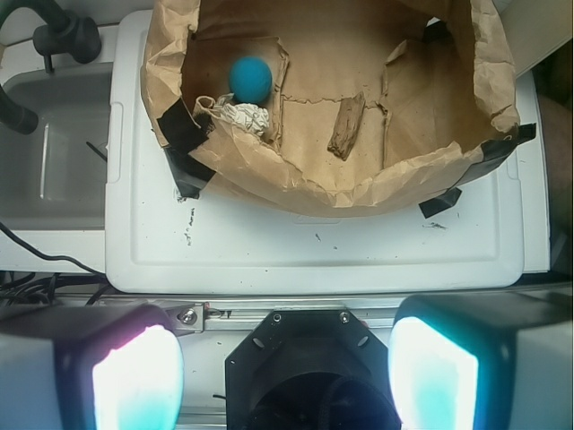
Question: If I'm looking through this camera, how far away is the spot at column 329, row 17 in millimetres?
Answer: 284 mm

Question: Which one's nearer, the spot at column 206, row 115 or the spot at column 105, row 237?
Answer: The spot at column 206, row 115

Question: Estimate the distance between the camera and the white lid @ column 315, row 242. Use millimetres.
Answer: 282 mm

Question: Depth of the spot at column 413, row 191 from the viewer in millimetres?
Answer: 182 mm

